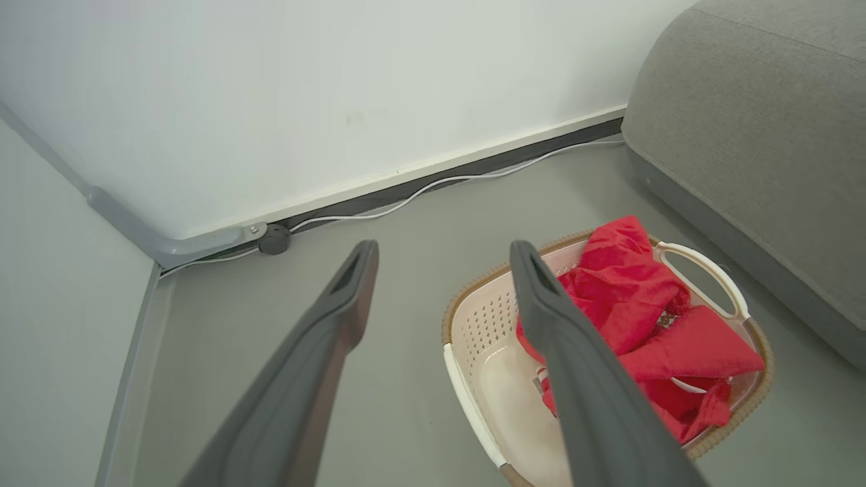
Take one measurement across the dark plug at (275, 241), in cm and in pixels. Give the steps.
Real span ≈ 5.9 cm
Opposite edges: (266, 254), (285, 227)
Span in pixels = √((285 − 266)² + (254 − 227)²) = 33 px
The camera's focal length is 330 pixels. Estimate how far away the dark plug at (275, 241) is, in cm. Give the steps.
Depth = focal length × real span / span in pixels = 330 × 5.9 / 33 = 59.0 cm
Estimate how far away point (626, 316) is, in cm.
30.2
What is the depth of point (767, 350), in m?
0.272
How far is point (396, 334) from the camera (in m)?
0.474
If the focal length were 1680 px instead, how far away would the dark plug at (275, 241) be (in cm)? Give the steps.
Depth = focal length × real span / span in pixels = 1680 × 5.9 / 33 = 300.4 cm
